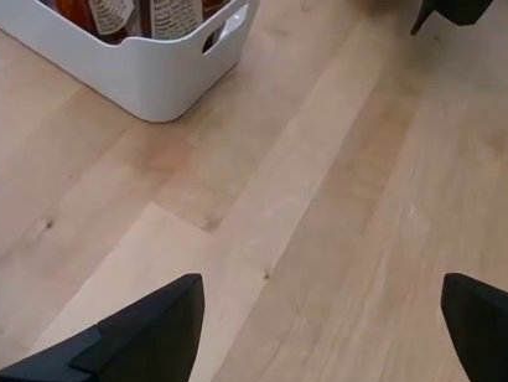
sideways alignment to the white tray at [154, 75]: 3.6 in left
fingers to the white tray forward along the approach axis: 6.7 in
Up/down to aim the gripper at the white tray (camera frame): up
